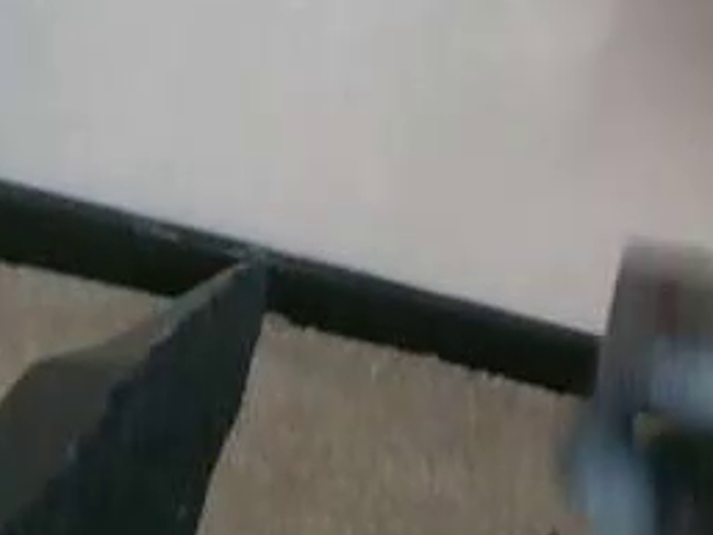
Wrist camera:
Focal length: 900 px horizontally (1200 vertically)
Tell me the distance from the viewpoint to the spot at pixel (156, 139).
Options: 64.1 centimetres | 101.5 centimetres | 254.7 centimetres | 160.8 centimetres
64.1 centimetres
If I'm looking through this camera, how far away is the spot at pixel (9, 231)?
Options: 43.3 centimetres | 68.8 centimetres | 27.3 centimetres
68.8 centimetres
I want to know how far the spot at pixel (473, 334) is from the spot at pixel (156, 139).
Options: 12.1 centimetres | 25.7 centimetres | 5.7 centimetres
25.7 centimetres
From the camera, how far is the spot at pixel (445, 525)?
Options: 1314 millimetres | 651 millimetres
651 millimetres
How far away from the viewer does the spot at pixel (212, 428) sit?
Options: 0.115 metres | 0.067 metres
0.115 metres
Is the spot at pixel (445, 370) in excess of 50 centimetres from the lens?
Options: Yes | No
Yes
